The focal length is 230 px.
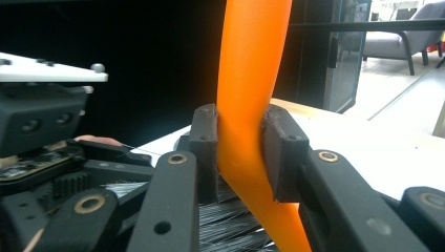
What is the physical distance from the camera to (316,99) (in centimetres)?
162.5

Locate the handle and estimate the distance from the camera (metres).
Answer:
(247, 105), 0.091 metres

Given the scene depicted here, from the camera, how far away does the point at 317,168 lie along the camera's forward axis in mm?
66

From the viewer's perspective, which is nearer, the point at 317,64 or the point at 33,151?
the point at 33,151

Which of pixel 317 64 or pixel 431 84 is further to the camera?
pixel 431 84

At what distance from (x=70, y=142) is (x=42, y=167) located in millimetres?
39

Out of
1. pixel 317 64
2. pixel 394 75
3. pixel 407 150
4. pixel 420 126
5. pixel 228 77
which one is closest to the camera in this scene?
pixel 228 77

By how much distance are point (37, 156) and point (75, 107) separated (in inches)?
1.35

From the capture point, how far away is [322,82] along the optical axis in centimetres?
159.9

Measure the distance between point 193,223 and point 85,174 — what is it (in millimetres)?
114

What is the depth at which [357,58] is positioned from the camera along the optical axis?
203.7 cm

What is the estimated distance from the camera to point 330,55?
1.58 metres

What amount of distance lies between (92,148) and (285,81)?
1.43 m

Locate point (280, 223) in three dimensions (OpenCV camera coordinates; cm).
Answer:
(2.8, 4.6, 10.8)

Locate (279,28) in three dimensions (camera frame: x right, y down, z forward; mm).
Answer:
(22, -37, 86)

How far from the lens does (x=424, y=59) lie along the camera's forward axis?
3154 millimetres

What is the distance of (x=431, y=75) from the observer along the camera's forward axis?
9.461ft

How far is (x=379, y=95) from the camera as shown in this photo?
8.082ft
